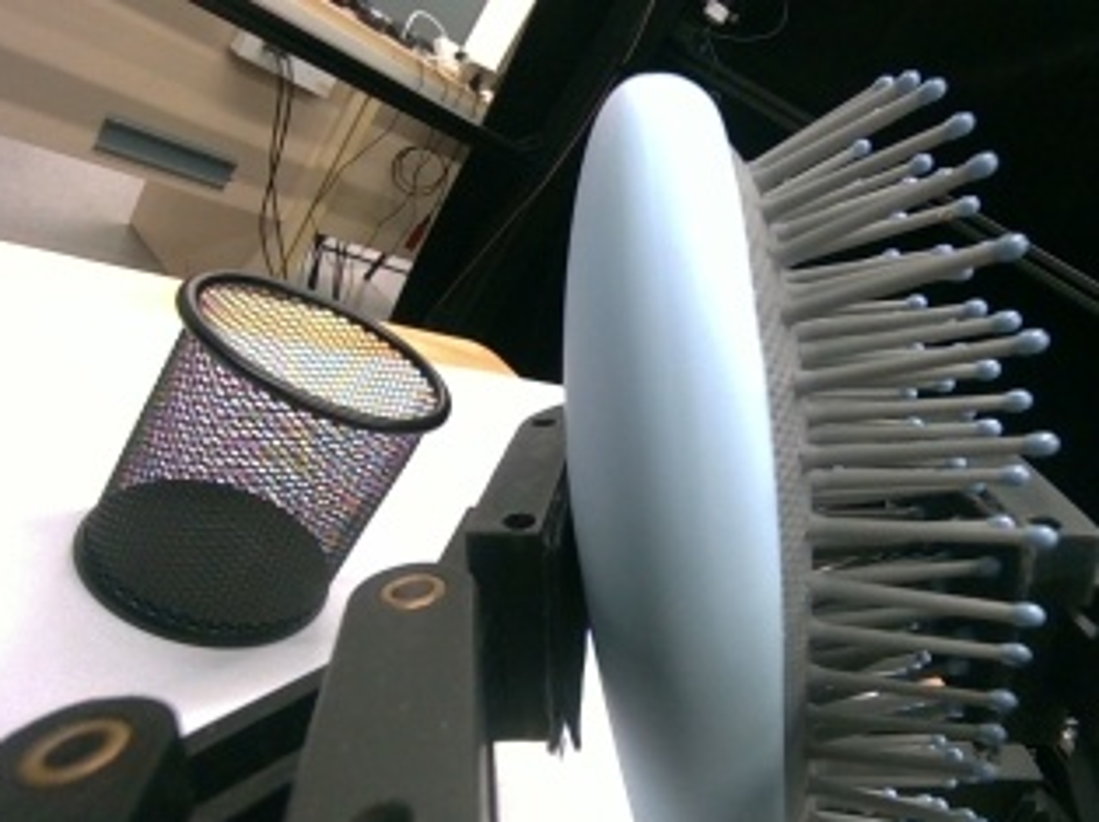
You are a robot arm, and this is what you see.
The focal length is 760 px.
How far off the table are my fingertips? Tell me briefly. The tool tip's height over the table is 17.1 cm.
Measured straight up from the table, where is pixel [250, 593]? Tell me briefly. Pixel [250, 593] is 2.0 cm above the table.
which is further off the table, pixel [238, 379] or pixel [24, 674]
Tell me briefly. The one that's higher is pixel [238, 379].
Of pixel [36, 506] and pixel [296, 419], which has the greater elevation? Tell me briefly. Of pixel [36, 506] and pixel [296, 419], pixel [296, 419] is higher.
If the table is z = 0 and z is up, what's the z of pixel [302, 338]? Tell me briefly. Pixel [302, 338] is 8.3 cm above the table.
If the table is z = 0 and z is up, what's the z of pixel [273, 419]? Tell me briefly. Relative to the table, the height of pixel [273, 419] is 8.5 cm.
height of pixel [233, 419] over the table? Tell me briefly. Relative to the table, the height of pixel [233, 419] is 7.8 cm.
